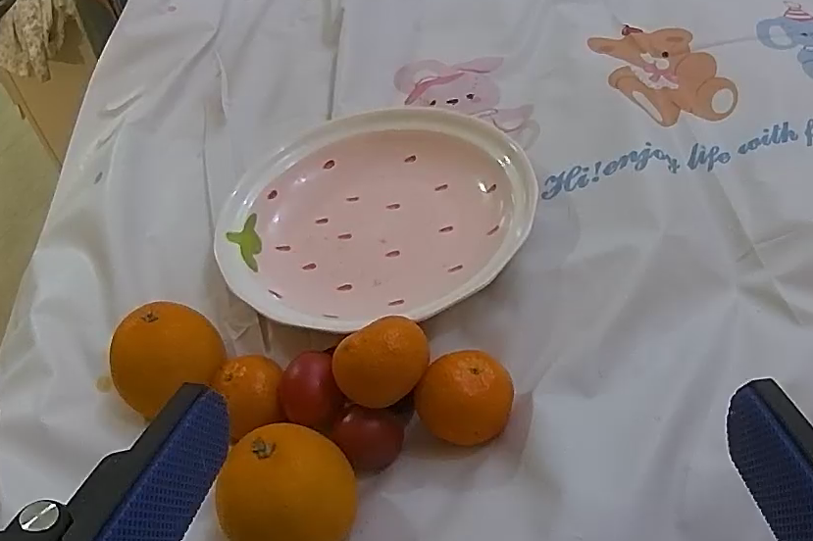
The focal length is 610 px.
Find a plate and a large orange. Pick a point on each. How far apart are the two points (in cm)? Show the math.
Plate: pixel (403, 211), depth ≈ 38.9 cm
Large orange: pixel (283, 489), depth ≈ 20.6 cm
Offset in the image plane ≈ 11.1 cm
Depth offset = 38.9 − 20.6 = 18.3 cm
Straight-line distance = √(offset in the image plane² + depth offset²) = √(11.1² + 18.3²) = 21.4 cm
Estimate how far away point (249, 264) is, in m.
0.342
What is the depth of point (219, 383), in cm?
26.8
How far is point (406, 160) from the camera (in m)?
0.422
